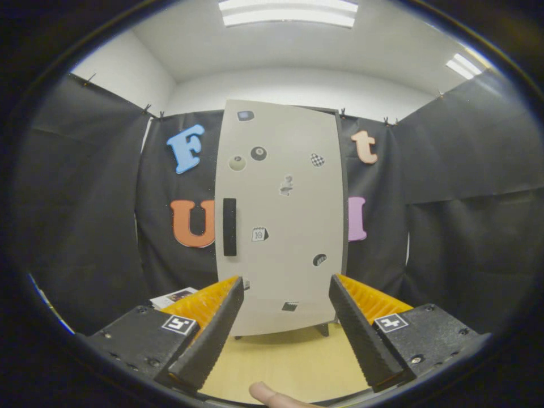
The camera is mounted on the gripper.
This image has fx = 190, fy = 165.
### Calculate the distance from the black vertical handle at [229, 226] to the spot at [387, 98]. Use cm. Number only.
228.0

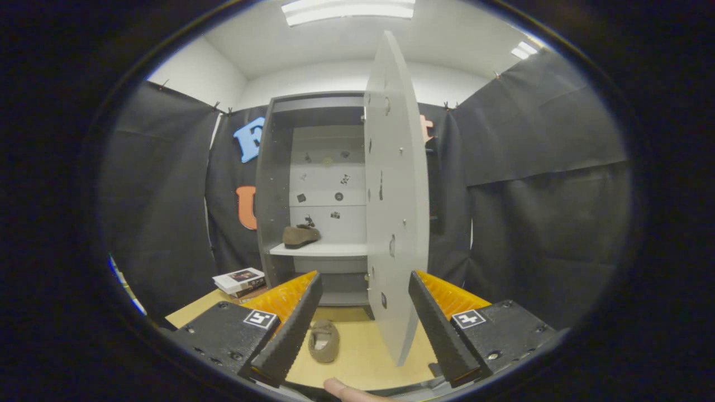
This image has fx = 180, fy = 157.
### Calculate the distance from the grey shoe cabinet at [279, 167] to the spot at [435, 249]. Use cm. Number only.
100.7

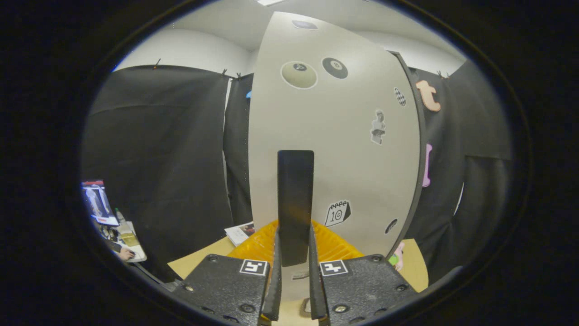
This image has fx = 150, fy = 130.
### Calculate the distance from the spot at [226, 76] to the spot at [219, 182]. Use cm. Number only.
94.6

